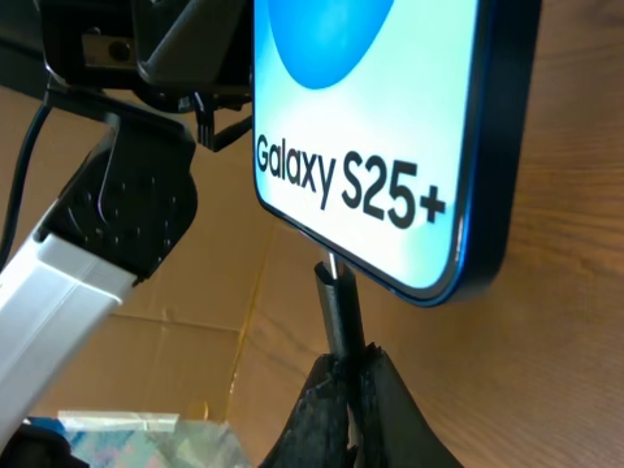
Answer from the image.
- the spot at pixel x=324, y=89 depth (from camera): 7.7 cm.
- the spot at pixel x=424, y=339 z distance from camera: 47.1 cm.
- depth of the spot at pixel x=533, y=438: 32.9 cm.
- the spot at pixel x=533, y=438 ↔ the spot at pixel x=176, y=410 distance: 84.8 cm.
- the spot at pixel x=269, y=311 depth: 90.3 cm.
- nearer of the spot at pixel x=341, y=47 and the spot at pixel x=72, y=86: The spot at pixel x=341, y=47.
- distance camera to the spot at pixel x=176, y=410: 98.1 cm.
